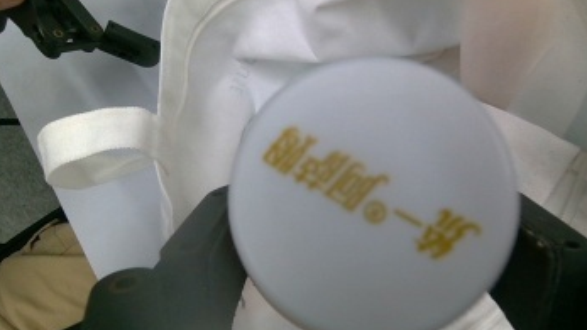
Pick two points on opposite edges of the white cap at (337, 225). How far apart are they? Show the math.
Actual size ≈ 5.6 cm
Opposite edges: (255, 285), (488, 118)
Size in pixels = √((488 - 255)² + (285 - 118)²) = 287 px
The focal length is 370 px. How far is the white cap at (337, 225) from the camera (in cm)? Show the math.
Depth = focal length · actual size / size in pixels = 370 · 5.6 / 287 = 7.2 cm
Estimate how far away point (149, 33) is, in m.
0.335
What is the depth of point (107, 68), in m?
0.337
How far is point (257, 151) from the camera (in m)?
0.073
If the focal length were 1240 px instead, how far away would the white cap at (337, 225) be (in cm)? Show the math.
Depth = focal length · actual size / size in pixels = 1240 · 5.6 / 287 = 24.2 cm
